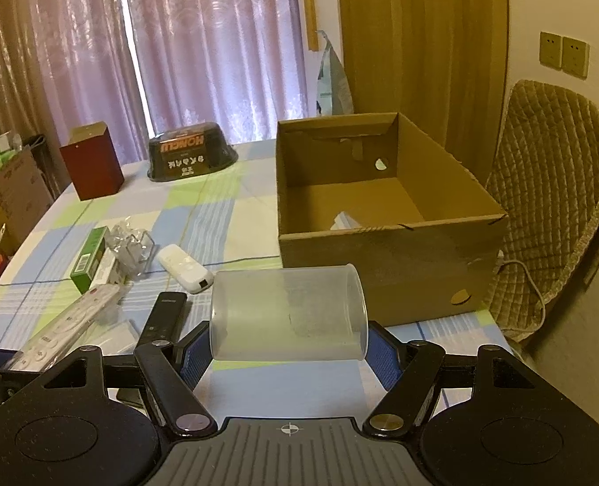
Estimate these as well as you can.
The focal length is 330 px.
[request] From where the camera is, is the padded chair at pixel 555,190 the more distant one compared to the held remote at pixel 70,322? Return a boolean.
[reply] true
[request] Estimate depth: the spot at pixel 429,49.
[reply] 69.4 cm
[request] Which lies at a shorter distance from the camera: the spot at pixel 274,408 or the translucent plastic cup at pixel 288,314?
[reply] the translucent plastic cup at pixel 288,314
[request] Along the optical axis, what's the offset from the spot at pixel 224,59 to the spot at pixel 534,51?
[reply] -79.1 cm
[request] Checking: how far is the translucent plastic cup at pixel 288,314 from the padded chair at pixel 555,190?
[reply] 75.2 cm
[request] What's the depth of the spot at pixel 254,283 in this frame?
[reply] 13.5 cm
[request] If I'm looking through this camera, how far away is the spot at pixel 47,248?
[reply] 51.9 cm
